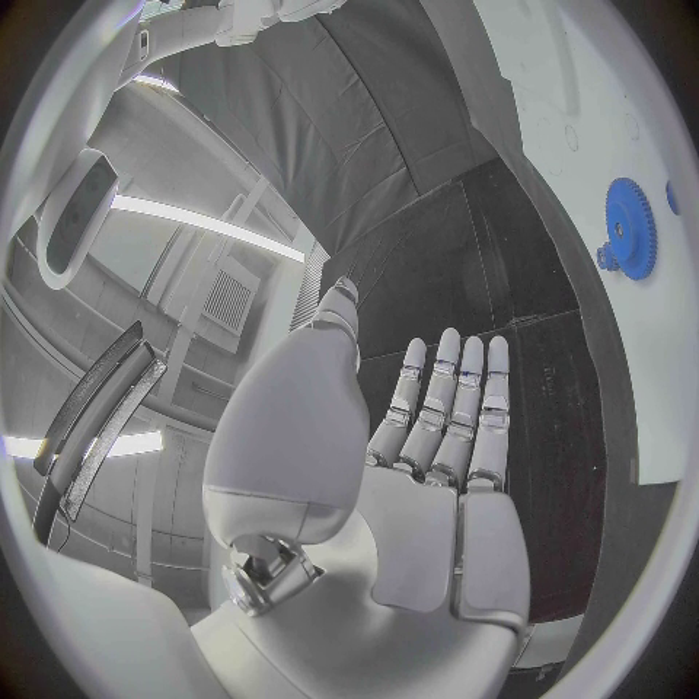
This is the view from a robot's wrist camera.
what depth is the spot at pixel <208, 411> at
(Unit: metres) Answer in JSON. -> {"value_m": 1.46}
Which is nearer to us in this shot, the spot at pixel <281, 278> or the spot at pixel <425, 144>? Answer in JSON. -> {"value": "spot at pixel <425, 144>"}
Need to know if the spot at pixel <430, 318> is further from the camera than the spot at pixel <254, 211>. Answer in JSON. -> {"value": false}
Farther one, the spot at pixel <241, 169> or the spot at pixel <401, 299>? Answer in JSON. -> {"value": "spot at pixel <241, 169>"}
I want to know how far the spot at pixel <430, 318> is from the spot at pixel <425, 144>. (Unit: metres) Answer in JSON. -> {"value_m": 0.65}
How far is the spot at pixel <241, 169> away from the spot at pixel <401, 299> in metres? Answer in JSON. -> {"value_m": 2.37}
